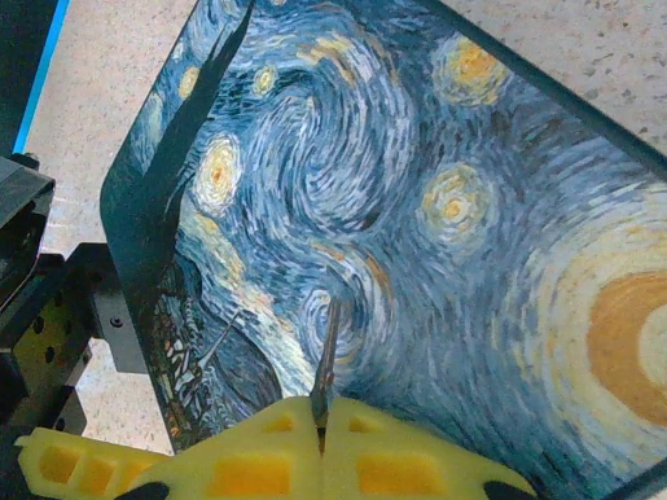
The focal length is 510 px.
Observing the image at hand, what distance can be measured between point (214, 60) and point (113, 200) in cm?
6.9

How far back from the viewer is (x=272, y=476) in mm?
73

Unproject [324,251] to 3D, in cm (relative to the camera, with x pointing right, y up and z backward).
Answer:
(-0.2, 0.0, -11.0)

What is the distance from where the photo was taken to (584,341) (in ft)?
0.241

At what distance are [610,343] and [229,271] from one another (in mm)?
89

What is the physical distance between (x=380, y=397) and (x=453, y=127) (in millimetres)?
51

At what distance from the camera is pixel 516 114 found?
8.4cm

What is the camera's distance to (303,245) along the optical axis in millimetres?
114

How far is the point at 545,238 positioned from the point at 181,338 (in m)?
0.102

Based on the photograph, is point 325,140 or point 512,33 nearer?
point 325,140

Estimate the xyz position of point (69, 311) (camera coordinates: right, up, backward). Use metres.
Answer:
(-0.108, -0.025, -0.204)

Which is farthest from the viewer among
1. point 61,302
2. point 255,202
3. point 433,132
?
point 61,302

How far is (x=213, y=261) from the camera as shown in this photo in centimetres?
13.7

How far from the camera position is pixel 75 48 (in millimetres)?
468

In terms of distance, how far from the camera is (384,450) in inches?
2.87

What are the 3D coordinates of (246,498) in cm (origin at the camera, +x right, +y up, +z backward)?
(-1.1, -3.0, -6.1)

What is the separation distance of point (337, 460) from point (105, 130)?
15.29 inches

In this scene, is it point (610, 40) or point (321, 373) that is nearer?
point (321, 373)

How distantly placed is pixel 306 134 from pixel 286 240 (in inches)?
1.00

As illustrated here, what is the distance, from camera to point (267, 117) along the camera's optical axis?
129mm

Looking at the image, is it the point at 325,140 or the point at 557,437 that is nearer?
the point at 557,437

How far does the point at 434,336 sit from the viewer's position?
0.090 metres

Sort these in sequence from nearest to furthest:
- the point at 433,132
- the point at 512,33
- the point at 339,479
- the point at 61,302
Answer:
the point at 339,479
the point at 433,132
the point at 512,33
the point at 61,302
